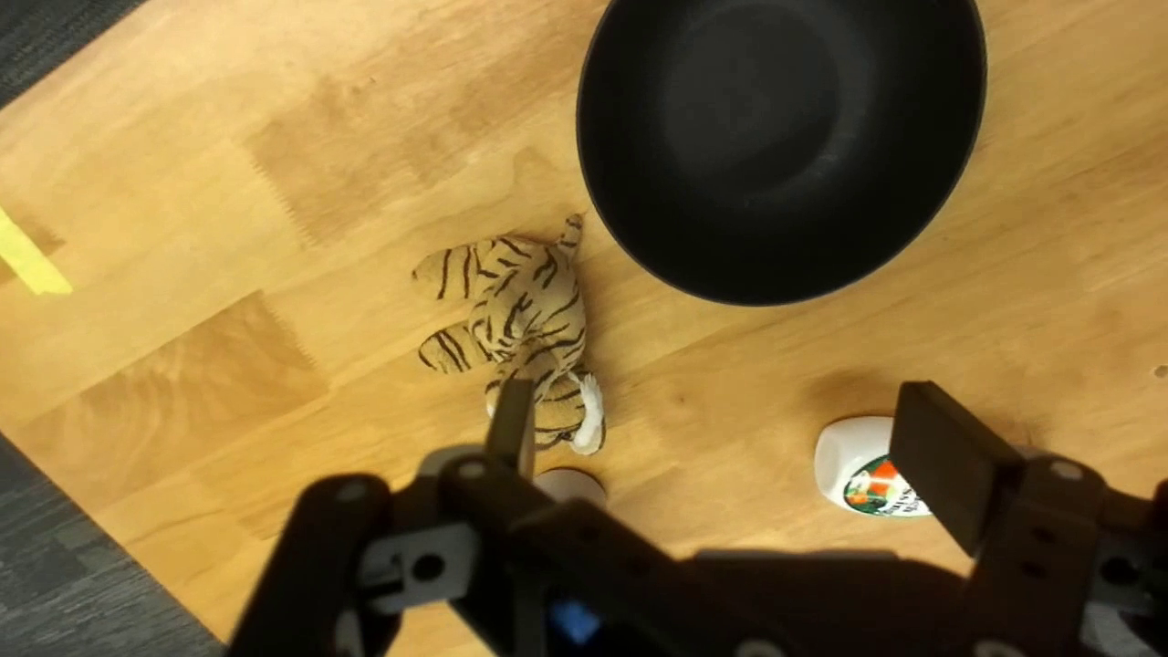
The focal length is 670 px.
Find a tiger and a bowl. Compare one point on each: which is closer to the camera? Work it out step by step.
Tiger: at (529, 306), depth: about 31.7 cm
Bowl: at (776, 155), depth: about 35.4 cm
Comparison: 31.7 < 35.4
Closer: tiger
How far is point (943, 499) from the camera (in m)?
0.139
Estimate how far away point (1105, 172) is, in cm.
35.1
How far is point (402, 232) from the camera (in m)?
0.387
